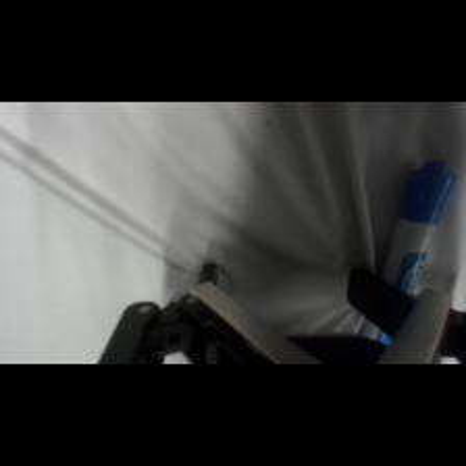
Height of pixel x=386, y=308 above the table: 2.9 cm
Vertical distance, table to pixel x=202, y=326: 5.1 cm
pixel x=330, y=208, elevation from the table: 0.0 cm
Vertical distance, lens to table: 13.3 cm
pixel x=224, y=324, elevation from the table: 5.5 cm
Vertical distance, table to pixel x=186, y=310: 4.5 cm
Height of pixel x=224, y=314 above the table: 5.2 cm
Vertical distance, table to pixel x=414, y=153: 0.0 cm
